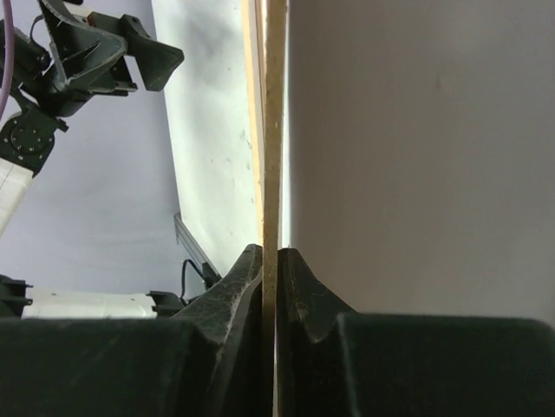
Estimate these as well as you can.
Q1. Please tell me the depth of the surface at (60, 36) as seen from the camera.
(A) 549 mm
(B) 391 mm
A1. B

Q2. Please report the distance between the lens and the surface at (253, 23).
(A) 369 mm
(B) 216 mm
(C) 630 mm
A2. A

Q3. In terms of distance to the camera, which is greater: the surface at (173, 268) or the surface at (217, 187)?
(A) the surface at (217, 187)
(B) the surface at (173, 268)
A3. B

